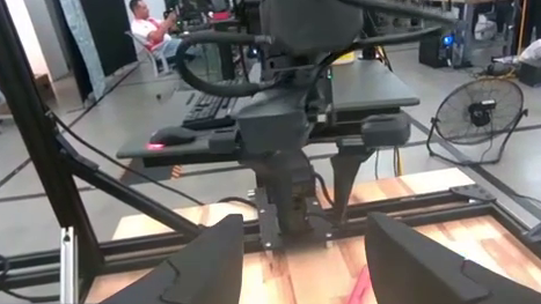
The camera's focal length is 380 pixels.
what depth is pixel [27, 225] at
237.3 cm.
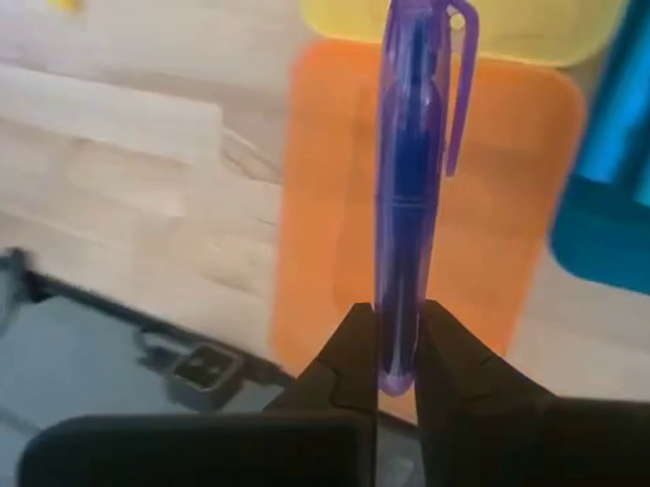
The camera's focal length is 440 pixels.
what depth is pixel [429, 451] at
7.6 cm.
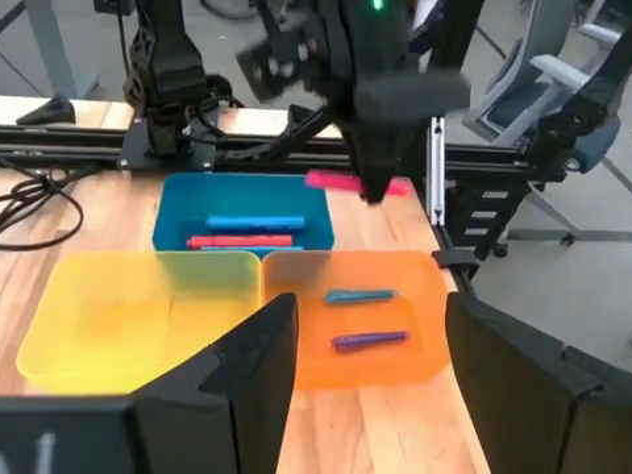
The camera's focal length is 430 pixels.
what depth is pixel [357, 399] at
40.5 cm.
